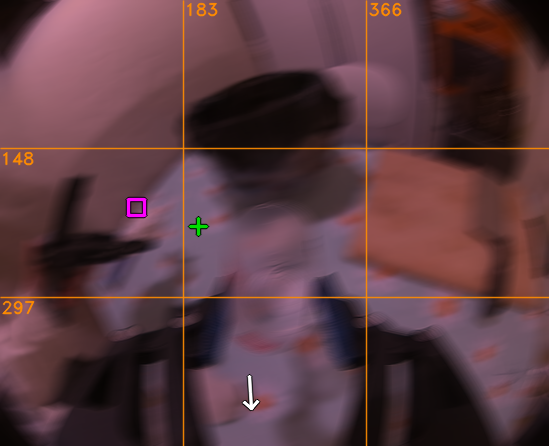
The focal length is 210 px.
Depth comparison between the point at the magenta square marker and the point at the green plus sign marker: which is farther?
The point at the magenta square marker
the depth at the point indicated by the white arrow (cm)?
About 19.2 cm
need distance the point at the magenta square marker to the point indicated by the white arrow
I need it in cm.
About 63.5 cm
